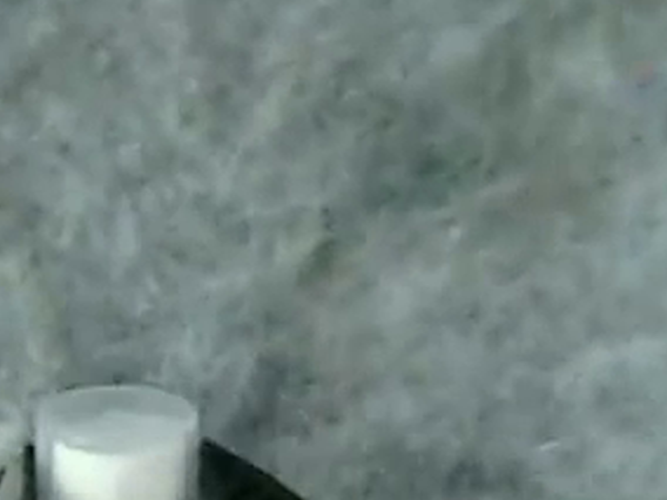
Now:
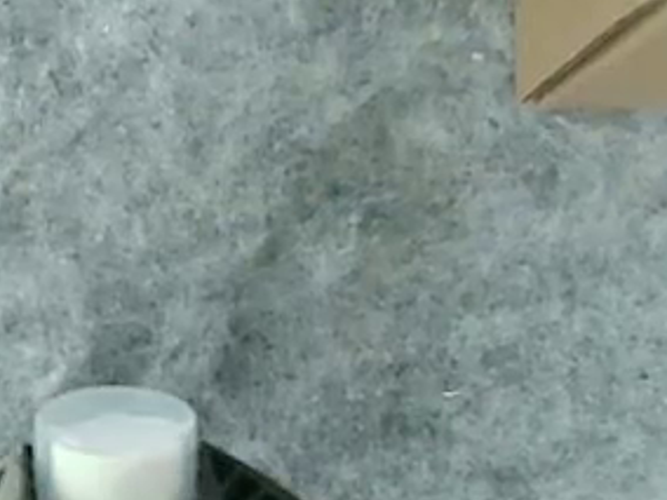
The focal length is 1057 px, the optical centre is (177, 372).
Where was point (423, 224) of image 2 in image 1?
[553, 217]
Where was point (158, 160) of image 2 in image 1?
[159, 113]
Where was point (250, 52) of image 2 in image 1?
out of view
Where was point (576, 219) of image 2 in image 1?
out of view
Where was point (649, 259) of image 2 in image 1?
out of view
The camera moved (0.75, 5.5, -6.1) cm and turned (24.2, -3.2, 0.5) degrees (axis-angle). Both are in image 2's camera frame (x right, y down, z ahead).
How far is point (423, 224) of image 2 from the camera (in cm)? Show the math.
In image 1: (553, 217)
Lens distortion: small
Corrected for the turn = (553, 217) rotated by (-24.2, 3.2, -0.5) degrees = (634, 670)
Disparity in y = 670 - 224 = 446 px
Pixels from centre = 670 - 372 = 298 px
Depth = (focal length * move down - pixels from centre * move ahead) / disparity = (1057 * 5.5 - 298 * (-6.1)) / 446 = (5813.5 - (-1817.8)) / 446 = 7631.3 / 446 = 17.1 cm
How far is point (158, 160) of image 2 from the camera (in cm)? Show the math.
In image 1: (159, 113)
Lens distortion: small
Corrected for the turn = (159, 113) rotated by (-24.2, 3.2, -0.5) degrees = (219, 567)
Disparity in y = 567 - 160 = 407 px
Pixels from centre = 567 - 372 = 195 px
Depth = (focal length * move down - pixels from centre * move ahead) / disparity = (1057 * 5.5 - 195 * (-6.1)) / 407 = (5813.5 - (-1189.5)) / 407 = 7003 / 407 = 17.2 cm
